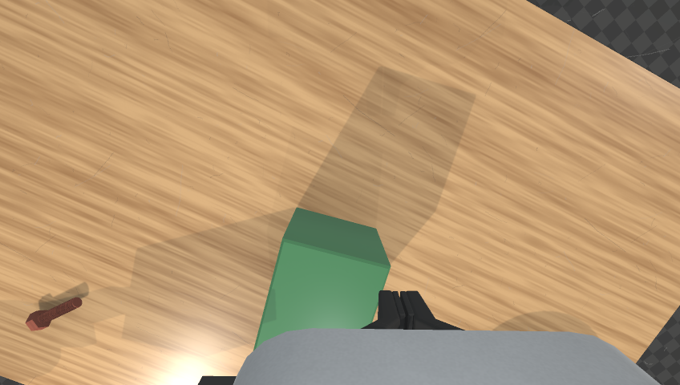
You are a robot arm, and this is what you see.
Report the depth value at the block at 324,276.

Around 17.4cm

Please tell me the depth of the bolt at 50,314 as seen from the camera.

Around 23.8cm

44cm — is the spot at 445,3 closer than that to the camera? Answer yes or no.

Yes

